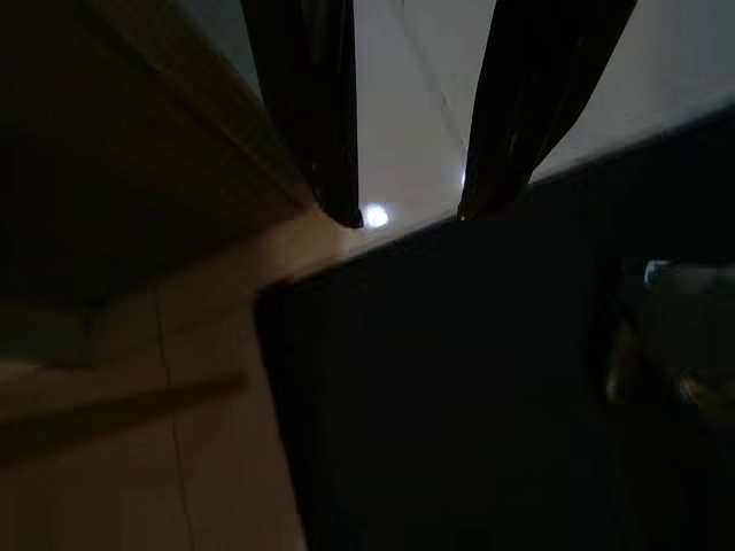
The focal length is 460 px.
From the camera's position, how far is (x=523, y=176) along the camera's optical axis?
0.086 metres

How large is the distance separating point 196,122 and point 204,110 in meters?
0.016

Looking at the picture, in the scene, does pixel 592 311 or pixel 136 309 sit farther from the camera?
pixel 136 309

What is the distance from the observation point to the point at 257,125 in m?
0.539

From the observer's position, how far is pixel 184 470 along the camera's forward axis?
2.288 feet

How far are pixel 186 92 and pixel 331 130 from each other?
17.26 inches

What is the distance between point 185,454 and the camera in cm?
70.6

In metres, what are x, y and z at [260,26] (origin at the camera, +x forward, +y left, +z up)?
(0.065, 0.015, 0.037)

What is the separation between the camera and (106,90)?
40.1 centimetres

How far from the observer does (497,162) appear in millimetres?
83

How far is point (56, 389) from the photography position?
2.735 feet

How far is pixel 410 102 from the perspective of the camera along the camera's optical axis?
0.770 metres

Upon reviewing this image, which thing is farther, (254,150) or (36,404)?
(36,404)

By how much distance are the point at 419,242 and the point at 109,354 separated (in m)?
0.599

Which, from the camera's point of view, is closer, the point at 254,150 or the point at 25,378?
the point at 254,150

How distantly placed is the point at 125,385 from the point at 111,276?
0.640ft

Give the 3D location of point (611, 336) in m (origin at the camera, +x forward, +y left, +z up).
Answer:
(0.567, -0.306, -0.068)

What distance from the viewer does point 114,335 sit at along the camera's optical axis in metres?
0.837

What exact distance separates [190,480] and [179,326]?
0.260 m

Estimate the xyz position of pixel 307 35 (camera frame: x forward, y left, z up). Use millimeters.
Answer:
(65, 9, 36)

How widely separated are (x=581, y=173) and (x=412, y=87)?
0.317 metres
